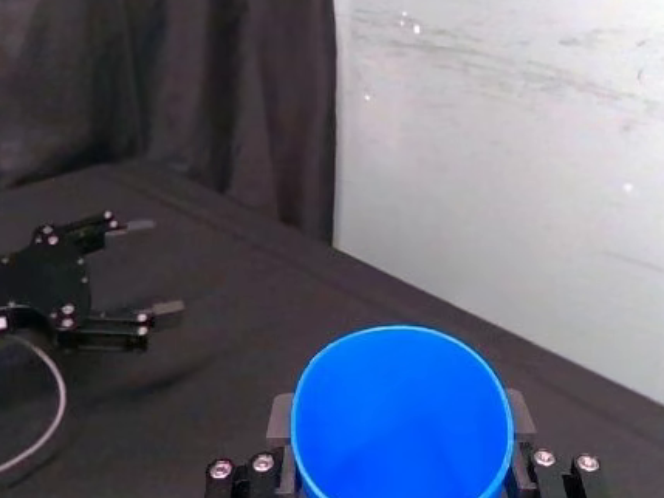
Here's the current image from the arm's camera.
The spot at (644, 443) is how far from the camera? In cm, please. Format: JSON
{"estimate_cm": 41.2}
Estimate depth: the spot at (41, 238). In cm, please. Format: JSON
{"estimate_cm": 40.7}
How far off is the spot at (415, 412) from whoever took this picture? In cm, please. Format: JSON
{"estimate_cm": 18.7}
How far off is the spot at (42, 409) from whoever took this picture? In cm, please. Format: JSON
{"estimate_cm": 44.3}
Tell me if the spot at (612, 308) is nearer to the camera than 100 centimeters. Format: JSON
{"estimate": true}
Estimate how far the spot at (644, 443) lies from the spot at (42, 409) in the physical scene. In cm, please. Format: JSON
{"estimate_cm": 42.1}
